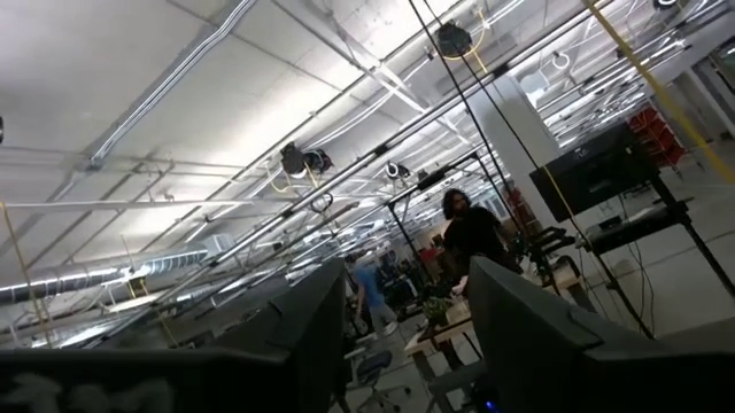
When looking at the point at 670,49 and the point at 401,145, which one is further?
the point at 670,49

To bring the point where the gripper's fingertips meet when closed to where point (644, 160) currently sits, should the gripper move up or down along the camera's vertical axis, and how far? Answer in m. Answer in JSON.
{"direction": "up", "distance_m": 0.290}

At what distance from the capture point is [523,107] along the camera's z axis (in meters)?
3.345

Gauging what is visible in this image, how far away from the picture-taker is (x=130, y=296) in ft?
15.142

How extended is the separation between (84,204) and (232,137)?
131.7 cm

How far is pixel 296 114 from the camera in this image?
354.2 cm

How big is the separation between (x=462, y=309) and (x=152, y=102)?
2542 millimetres

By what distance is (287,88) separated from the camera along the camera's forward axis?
310.3 centimetres

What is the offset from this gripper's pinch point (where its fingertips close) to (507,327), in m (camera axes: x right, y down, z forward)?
(0.019, 0.007, -0.030)

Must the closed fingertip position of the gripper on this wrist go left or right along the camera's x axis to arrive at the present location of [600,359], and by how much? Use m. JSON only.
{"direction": "right", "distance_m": 0.023}

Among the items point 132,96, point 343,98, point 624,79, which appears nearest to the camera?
point 132,96

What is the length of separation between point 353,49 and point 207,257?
3400 mm

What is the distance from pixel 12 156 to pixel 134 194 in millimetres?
1089

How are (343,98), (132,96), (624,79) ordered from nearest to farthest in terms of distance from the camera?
(132,96), (343,98), (624,79)

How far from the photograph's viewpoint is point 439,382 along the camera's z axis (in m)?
2.543

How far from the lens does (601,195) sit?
2.179 metres

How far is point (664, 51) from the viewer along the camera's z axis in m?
4.896

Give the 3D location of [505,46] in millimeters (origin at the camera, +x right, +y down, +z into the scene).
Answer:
(1480, -1760, 3987)

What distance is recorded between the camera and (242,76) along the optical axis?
8.921ft

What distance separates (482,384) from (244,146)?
2874 mm

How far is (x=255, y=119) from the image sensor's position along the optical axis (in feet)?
10.811

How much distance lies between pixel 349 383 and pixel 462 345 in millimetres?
1472

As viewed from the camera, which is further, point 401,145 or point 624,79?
point 624,79

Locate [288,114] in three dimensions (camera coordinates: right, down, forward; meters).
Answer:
(-0.753, -0.887, 3.468)

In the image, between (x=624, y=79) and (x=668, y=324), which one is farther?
(x=624, y=79)

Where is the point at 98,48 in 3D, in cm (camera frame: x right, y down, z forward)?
(-147.8, -87.3, 199.6)

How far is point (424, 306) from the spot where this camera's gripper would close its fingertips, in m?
2.720
